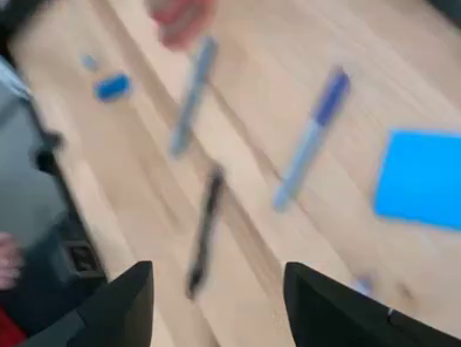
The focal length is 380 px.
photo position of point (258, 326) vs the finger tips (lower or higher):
lower
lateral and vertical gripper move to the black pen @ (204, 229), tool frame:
0.013 meters right / 0.098 meters down
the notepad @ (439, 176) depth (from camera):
0.286 meters
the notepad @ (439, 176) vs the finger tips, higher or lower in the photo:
higher
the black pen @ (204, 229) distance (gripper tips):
0.281 meters
